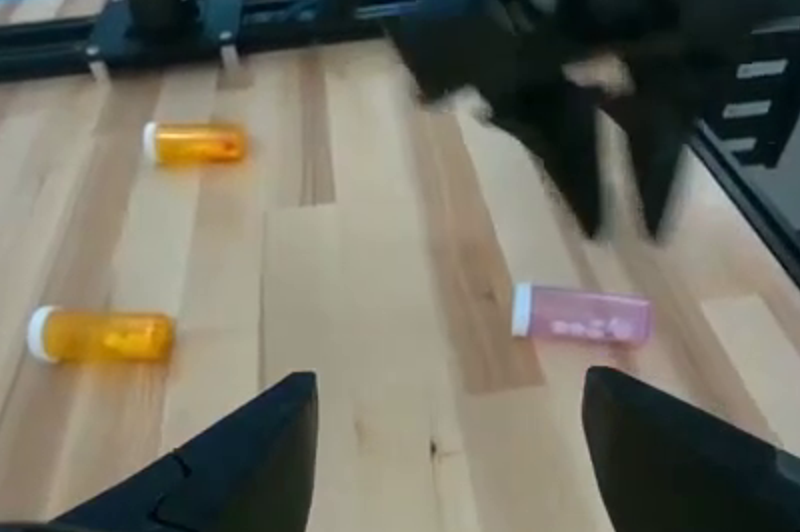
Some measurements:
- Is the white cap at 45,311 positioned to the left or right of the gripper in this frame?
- Left.
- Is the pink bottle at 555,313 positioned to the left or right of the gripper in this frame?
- Right.
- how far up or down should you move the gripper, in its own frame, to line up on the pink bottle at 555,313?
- Down by 6.2 cm.
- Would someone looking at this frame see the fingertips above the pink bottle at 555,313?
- No.
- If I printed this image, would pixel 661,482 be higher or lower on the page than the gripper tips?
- Lower.
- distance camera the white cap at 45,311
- 31.6 cm.
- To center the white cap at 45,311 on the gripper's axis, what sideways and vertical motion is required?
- Left by 18.1 cm / down by 6.4 cm.
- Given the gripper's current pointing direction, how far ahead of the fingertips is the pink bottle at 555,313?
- 19.0 cm.
